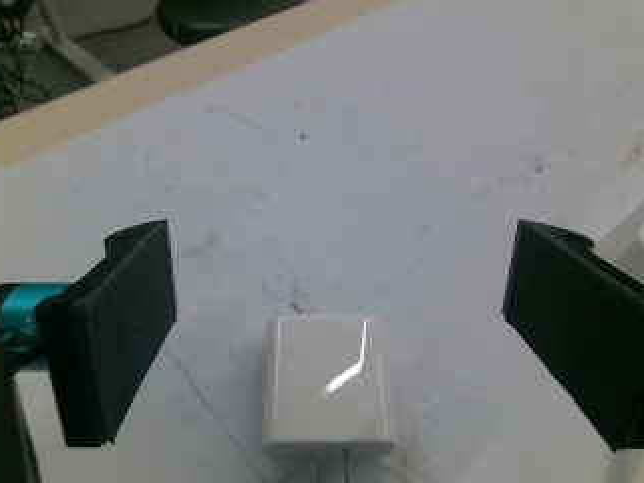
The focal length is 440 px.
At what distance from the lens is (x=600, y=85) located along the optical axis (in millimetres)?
347

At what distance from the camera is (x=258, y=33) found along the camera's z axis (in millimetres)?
376

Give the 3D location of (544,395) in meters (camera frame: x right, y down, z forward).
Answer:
(0.095, 0.066, 0.190)

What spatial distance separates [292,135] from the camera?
0.288m

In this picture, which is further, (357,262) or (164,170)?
(164,170)

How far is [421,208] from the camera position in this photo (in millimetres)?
253

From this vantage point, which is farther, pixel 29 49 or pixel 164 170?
pixel 29 49

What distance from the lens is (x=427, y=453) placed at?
0.172 meters

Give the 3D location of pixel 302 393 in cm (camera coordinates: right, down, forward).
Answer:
(-0.7, 5.4, 15.5)

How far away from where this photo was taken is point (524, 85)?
340 mm

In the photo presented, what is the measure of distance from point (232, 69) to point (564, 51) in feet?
0.916

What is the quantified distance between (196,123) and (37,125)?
0.112m

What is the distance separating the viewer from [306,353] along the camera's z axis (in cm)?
16.4

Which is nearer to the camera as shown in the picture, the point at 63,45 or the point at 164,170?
the point at 164,170

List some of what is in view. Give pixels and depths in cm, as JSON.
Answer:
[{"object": "charger", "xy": [349, 341], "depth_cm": 16.8}]

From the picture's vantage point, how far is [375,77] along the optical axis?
335 mm

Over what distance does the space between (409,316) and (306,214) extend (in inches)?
3.15

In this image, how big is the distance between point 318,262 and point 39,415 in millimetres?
139
